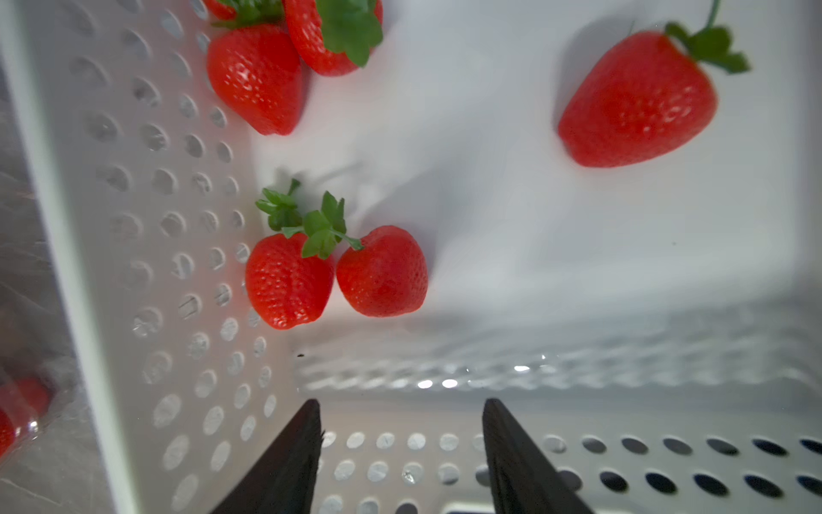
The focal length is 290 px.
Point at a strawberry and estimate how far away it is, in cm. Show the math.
Pixel: (643, 102)
Edges: (625, 39), (676, 148)
Apparent size = sqrt((676 - 625)^2 + (148 - 39)^2) = 120 px
Physical size ≈ 3.9 cm
Depth = focal length * physical size / apparent size = 290 * 3.9 / 120 = 9.4 cm
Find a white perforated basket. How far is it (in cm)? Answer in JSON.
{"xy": [620, 306], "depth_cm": 13.1}
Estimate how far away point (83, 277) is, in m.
0.08
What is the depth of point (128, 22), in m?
0.10
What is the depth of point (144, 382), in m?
0.09
